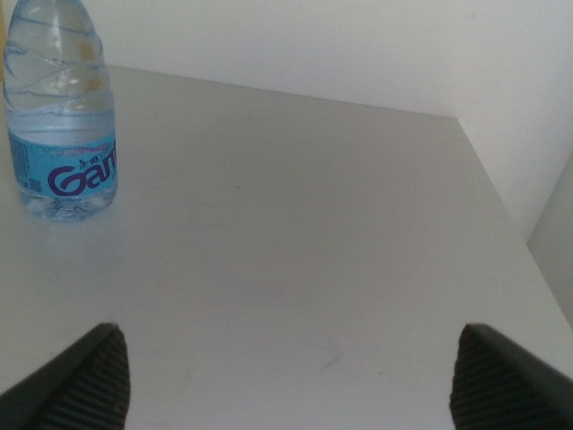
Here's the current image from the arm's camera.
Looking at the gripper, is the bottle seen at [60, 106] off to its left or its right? Going by the photo, left.
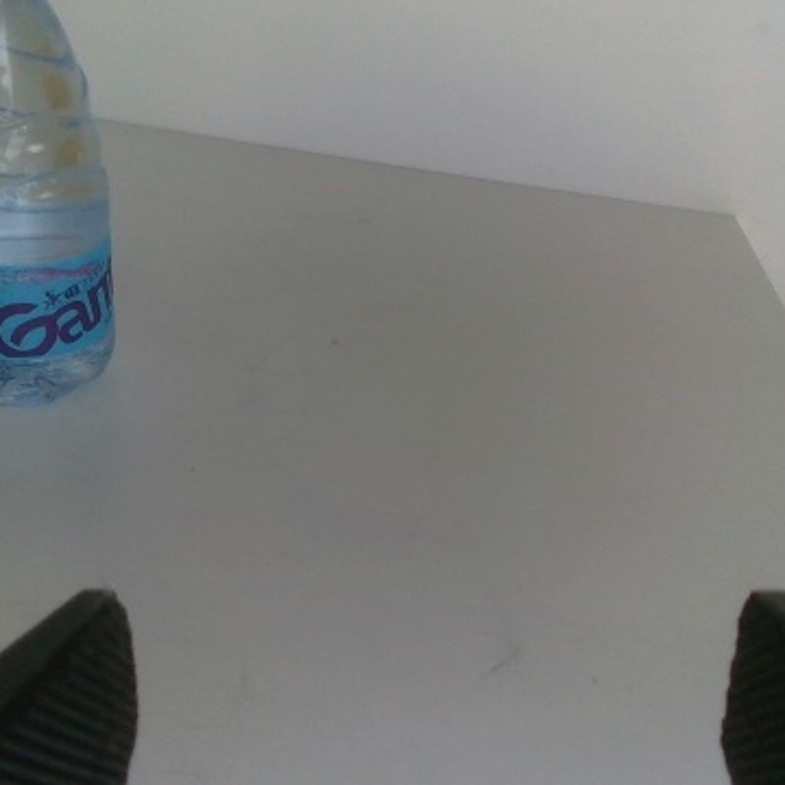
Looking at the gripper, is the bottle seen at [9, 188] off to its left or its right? Going by the photo, left.
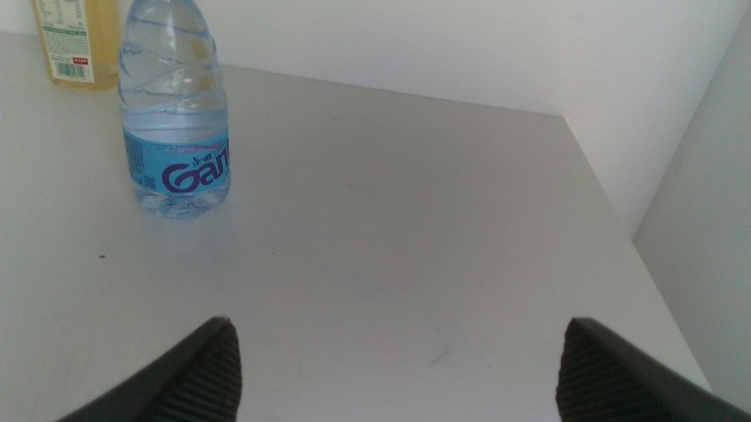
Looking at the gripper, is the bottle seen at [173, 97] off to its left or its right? Going by the photo, left.
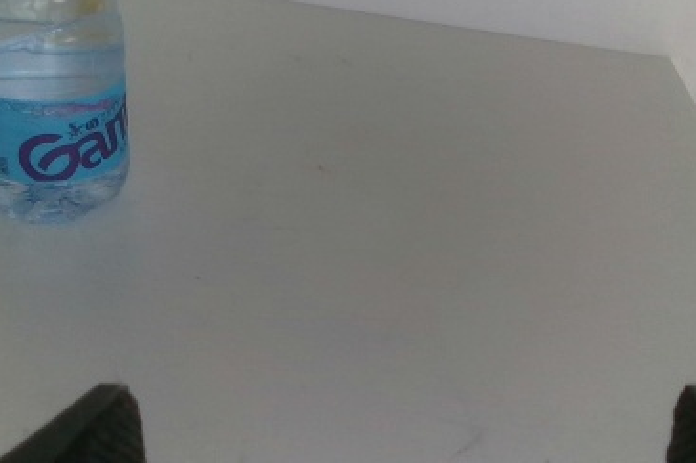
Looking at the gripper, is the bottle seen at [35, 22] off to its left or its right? Going by the photo, left.
